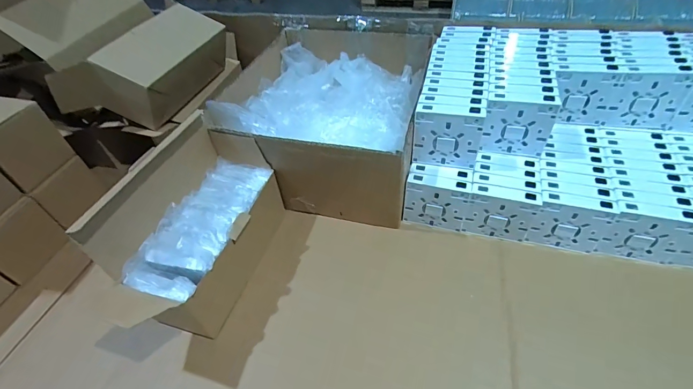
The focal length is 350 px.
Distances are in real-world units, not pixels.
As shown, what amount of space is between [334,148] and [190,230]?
8.01 inches

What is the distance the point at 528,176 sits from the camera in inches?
18.83

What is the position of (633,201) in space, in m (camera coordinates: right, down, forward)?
(0.357, 0.008, 0.436)

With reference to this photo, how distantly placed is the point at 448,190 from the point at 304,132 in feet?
0.795

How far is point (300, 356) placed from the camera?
1.360 ft

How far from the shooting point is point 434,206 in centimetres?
50.5

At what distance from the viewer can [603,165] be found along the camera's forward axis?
48.0 centimetres

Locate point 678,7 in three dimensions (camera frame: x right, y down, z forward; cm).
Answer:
(185.2, -104.5, 195.4)

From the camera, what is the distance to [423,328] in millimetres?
438

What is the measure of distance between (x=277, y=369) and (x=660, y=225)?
0.490 m

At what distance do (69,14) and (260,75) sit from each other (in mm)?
334

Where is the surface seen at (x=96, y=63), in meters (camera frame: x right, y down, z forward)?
(-0.352, -0.185, 0.494)

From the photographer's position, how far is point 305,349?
41.8 cm

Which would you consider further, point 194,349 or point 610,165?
point 610,165

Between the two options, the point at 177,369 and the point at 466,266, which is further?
the point at 466,266

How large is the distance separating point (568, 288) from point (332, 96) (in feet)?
1.606

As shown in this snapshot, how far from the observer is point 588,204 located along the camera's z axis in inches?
17.24

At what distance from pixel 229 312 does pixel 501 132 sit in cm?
44.0

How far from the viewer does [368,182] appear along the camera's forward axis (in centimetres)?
46.0

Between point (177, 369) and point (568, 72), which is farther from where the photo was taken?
point (568, 72)

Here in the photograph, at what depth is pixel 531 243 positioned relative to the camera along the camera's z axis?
50.5 cm
